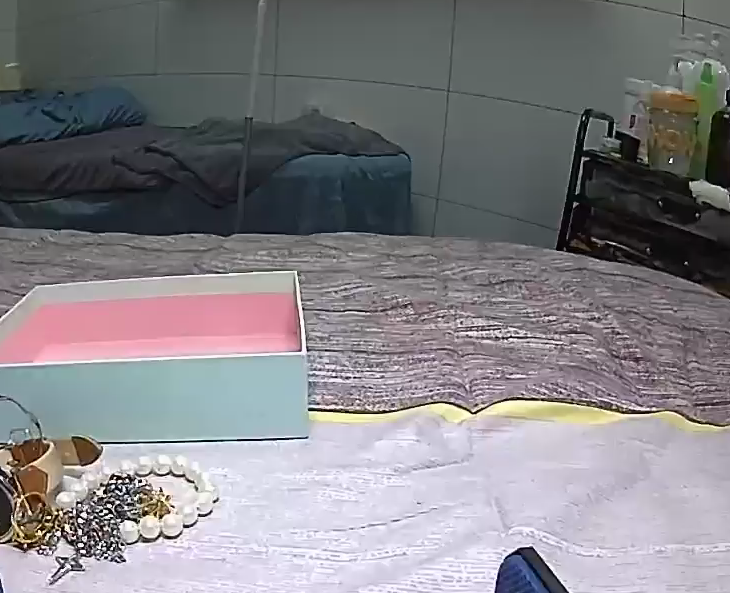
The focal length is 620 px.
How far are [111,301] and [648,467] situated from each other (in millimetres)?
369

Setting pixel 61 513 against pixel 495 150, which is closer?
pixel 61 513

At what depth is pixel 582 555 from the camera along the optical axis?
0.225 metres

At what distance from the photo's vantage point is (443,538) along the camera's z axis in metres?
0.233

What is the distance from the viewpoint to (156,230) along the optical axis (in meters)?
1.198

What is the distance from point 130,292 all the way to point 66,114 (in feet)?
5.641

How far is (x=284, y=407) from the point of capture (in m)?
0.307

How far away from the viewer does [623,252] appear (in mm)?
902

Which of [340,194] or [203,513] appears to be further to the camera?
[340,194]

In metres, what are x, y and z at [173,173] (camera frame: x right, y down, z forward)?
(-0.365, -0.248, 1.145)

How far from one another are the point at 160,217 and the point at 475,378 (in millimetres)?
956

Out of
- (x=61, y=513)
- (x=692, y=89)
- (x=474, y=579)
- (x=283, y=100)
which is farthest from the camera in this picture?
(x=283, y=100)

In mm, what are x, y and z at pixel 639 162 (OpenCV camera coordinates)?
(449, -225, 912)

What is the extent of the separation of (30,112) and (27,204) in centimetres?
49.8

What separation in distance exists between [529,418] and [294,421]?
0.131 m

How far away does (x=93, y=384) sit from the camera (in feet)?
0.945

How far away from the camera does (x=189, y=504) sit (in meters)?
0.256

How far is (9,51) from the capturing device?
2563 millimetres

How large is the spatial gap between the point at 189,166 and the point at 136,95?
1.310 metres

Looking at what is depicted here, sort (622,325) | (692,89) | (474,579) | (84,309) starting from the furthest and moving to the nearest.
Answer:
(692,89)
(622,325)
(84,309)
(474,579)

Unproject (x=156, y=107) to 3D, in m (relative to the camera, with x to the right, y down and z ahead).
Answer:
(-0.756, -0.735, 2.156)

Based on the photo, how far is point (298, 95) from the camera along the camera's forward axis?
182.4 cm

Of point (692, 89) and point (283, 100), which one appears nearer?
point (692, 89)
